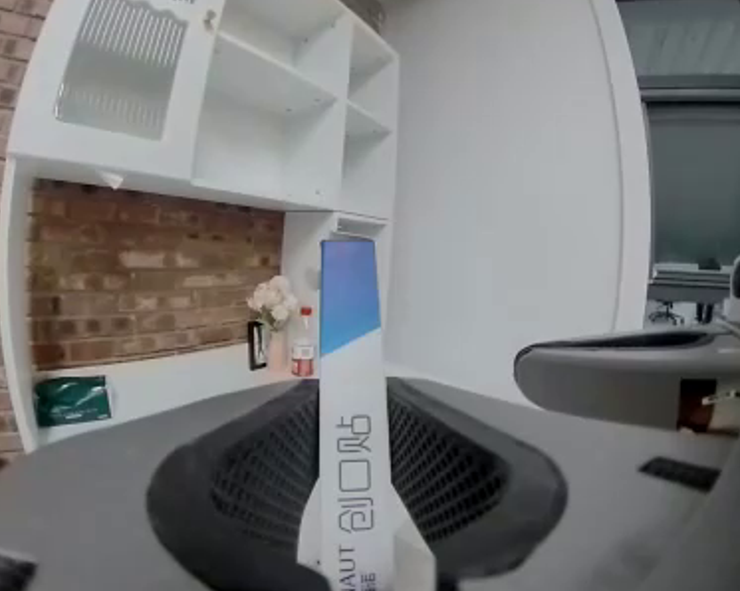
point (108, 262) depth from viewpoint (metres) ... 0.602
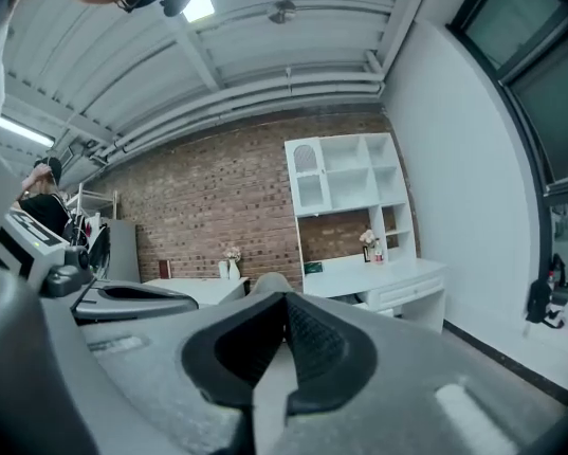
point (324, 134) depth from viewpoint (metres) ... 1.558
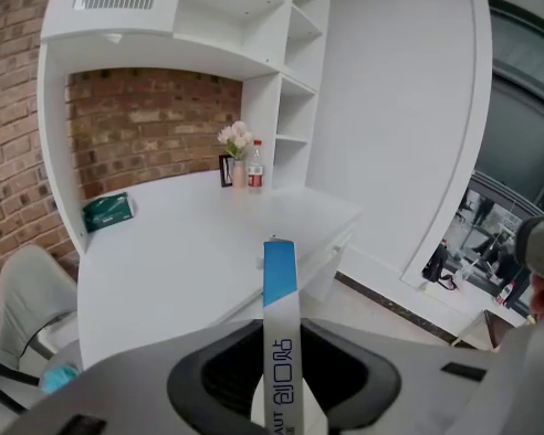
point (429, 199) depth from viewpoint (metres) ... 0.741
